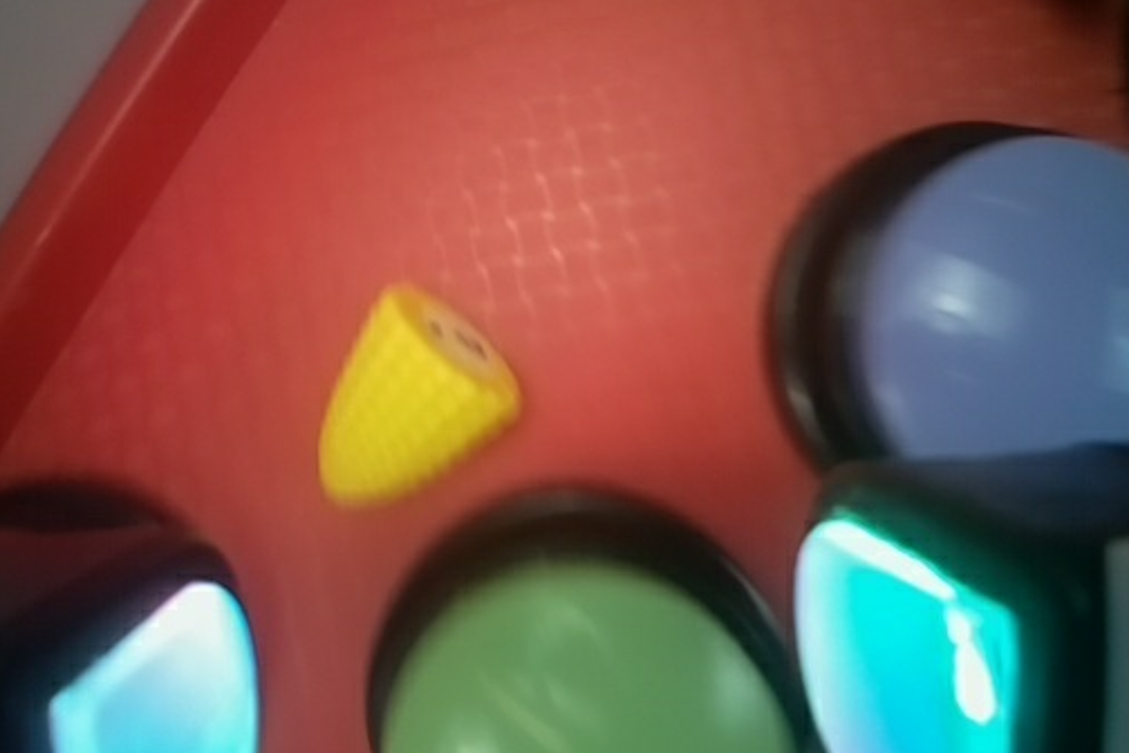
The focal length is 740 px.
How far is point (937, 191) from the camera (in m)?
0.127
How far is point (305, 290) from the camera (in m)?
0.160
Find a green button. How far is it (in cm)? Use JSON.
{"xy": [590, 711], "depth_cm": 12.5}
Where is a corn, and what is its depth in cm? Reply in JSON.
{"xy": [413, 397], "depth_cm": 13.7}
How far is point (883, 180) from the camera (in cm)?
14.0
